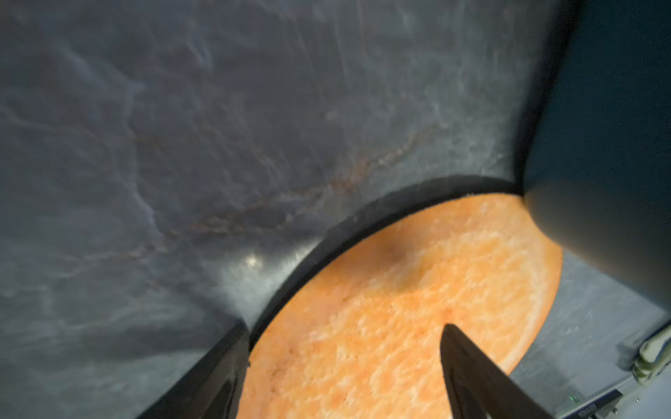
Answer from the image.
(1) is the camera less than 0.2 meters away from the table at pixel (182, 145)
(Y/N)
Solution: Y
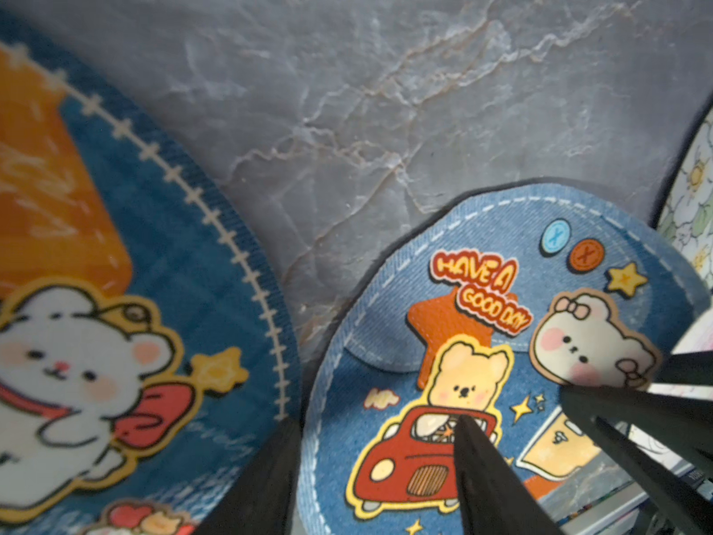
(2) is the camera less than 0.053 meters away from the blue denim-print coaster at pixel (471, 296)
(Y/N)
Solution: N
